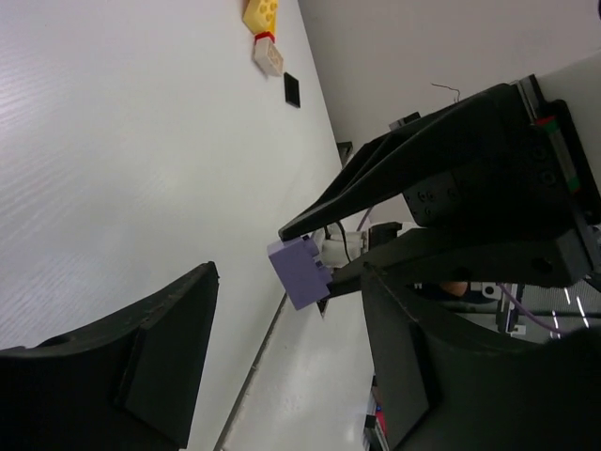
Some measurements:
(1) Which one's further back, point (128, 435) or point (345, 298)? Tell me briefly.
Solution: It would be point (345, 298).
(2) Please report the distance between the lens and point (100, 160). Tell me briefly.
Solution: I'd say 28.7 centimetres.
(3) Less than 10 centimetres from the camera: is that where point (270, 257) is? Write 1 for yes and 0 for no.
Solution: 0
